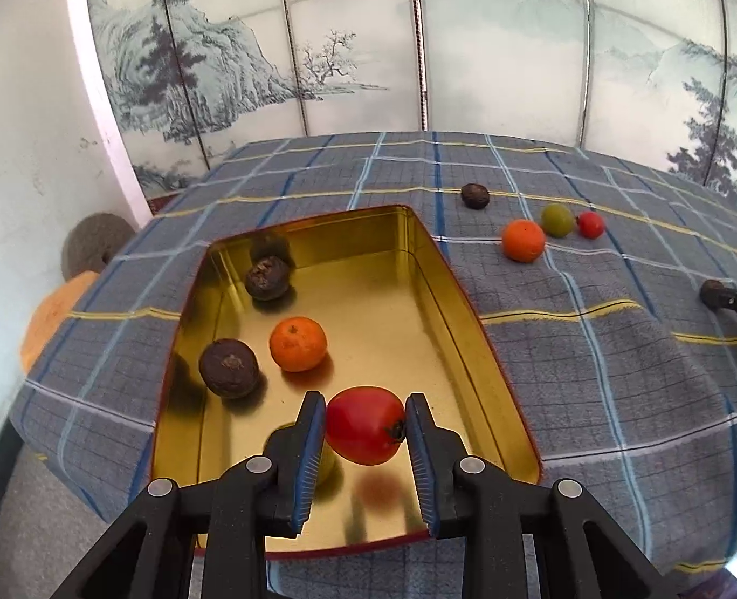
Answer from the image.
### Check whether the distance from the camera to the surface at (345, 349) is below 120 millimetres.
No.

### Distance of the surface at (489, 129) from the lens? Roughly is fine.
881 millimetres.

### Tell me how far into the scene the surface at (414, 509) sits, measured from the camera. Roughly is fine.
151 millimetres.

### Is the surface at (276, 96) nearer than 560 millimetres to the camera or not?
No.

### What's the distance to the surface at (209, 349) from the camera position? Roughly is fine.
201 millimetres.

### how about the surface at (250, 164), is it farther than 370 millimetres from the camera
Yes.

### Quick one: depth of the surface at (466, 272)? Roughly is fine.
279 millimetres.

